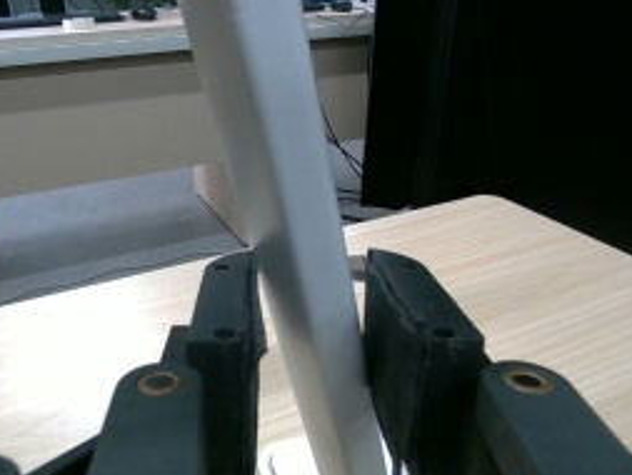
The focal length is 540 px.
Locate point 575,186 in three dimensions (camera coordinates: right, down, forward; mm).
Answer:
(619, -121, 1362)

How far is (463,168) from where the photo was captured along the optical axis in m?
1.615

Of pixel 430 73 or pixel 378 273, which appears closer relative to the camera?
pixel 378 273

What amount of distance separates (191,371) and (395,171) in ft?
5.417

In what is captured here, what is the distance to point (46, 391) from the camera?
0.363 meters

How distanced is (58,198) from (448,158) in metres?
1.655

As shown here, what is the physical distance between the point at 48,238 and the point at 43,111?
696 mm

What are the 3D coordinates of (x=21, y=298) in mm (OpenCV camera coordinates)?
(-912, 189, 1593)

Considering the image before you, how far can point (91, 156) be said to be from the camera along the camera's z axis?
1.528 m

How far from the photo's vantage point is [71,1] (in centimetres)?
181.9

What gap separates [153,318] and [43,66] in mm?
1208

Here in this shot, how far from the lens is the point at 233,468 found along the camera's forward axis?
0.254 ft

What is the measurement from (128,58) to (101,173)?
0.341m

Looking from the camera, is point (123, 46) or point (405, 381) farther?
point (123, 46)

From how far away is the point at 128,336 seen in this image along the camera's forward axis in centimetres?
42.3

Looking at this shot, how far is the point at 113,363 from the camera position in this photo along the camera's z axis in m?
0.392

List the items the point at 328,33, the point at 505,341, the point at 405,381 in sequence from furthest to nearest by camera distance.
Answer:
the point at 328,33
the point at 505,341
the point at 405,381

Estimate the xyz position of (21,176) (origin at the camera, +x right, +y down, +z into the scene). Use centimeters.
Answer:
(-82.9, -17.3, 145.9)

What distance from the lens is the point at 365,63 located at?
5.943ft

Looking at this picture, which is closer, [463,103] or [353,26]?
[463,103]

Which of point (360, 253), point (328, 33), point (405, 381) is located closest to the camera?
point (405, 381)

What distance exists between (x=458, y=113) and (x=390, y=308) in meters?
1.532

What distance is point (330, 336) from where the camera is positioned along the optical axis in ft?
0.303
